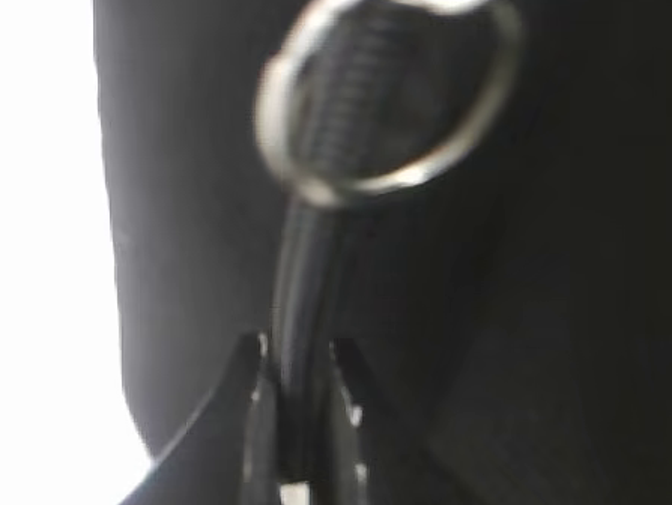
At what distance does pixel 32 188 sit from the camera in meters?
0.282

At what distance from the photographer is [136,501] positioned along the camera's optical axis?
0.245ft

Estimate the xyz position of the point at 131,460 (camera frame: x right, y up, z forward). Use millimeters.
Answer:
(-58, -58, 211)

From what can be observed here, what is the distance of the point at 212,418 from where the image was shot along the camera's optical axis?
0.091 metres

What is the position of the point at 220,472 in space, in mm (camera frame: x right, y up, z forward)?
(-12, -23, 80)

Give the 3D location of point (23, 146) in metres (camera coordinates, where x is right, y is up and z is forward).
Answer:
(-0.130, 0.044, 0.299)

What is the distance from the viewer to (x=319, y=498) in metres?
0.104

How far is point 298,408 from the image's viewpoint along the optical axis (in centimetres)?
11.1

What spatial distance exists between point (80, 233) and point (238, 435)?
199mm

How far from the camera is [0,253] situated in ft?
0.855

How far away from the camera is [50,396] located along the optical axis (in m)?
0.224

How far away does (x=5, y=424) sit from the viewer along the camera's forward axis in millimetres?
217

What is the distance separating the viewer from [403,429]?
0.090 m
